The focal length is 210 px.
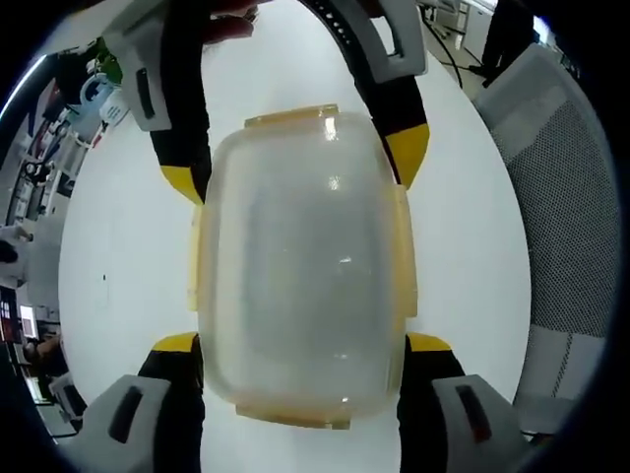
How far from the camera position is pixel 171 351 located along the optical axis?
0.218 ft

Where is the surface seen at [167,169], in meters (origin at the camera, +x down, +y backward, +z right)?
(-0.037, -0.089, -0.077)

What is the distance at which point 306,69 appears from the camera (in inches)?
9.07

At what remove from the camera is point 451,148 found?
16.5cm

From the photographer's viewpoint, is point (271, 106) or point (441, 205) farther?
point (271, 106)

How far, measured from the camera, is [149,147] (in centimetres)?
27.1

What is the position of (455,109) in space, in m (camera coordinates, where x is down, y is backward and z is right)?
(-0.158, -0.174, 0.178)

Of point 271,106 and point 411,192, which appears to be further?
point 271,106

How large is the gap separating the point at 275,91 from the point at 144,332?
368 mm

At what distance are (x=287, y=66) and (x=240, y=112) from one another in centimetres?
11.5

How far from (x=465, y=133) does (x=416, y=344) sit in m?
0.23

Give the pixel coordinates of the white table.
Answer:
(118, 236)

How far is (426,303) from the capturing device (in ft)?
0.47

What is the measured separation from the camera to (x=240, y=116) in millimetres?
227

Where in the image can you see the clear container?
(300, 266)

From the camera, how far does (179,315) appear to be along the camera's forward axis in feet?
0.60

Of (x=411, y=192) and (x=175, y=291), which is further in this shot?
(x=175, y=291)

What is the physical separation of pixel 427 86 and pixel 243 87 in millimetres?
266

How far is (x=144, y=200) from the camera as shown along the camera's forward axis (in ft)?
0.77

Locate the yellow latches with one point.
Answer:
[402, 259]
